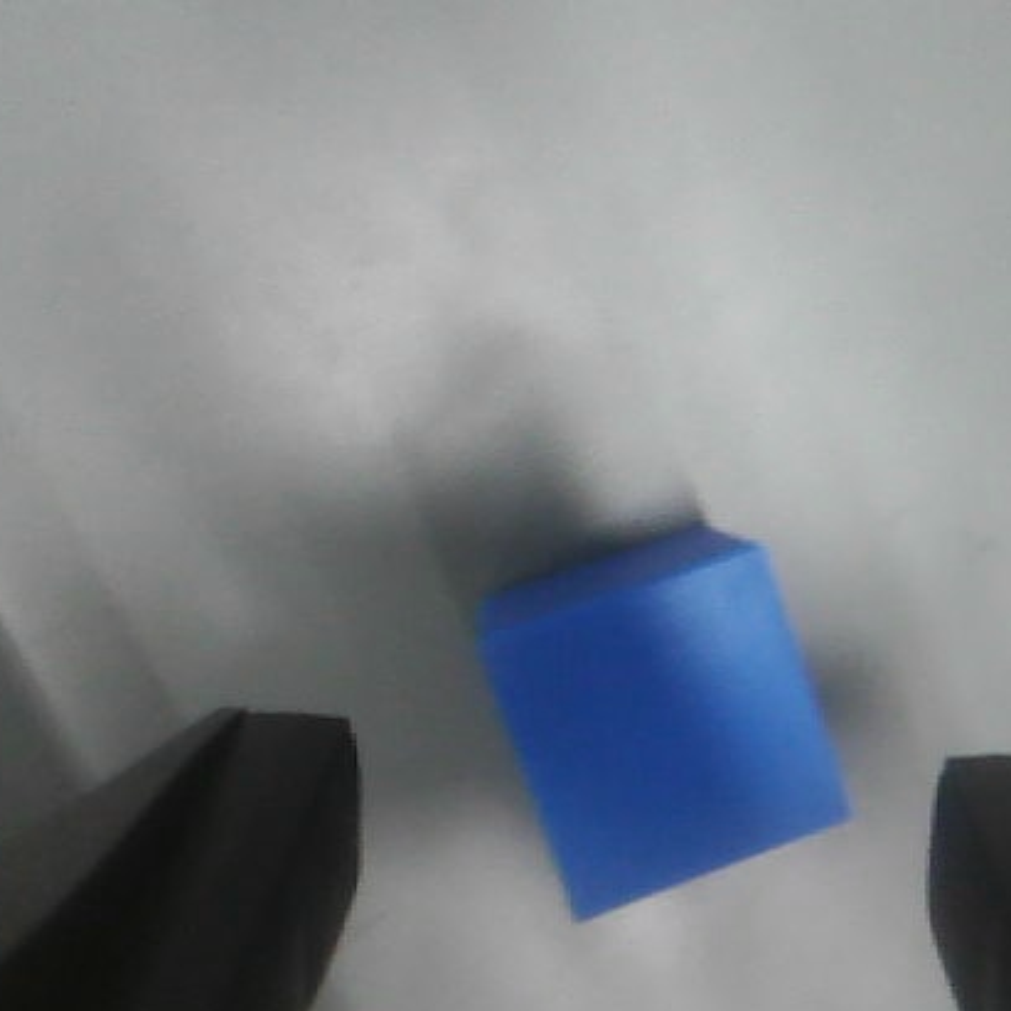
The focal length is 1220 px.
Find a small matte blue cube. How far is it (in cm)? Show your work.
Position in the image: (648, 675)
Opposite edges: (522, 762), (800, 662)
Size in the image = √((800 − 522)² + (762 − 662)²) = 295 px
Actual size ≈ 3.5 cm
Depth = focal length × actual size ÷ size in the image = 1220 × 3.5 ÷ 295 = 14.5 cm
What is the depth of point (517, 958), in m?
0.176
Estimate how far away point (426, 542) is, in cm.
16.9
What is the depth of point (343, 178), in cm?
16.3
